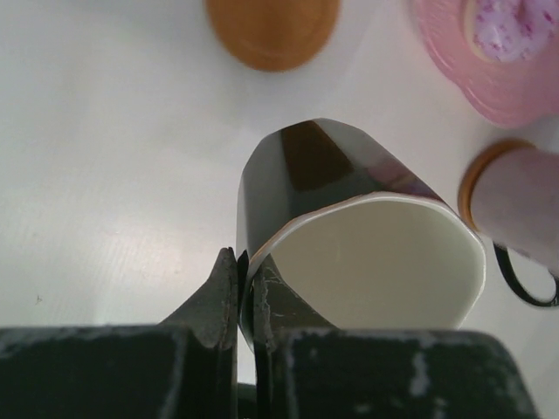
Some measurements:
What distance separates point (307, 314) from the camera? 84 millimeters
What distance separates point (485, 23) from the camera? 264 millimeters
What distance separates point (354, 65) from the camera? 273 millimeters
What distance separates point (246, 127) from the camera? 262 millimeters
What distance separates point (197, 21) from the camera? 229 millimeters
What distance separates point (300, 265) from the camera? 167 millimeters
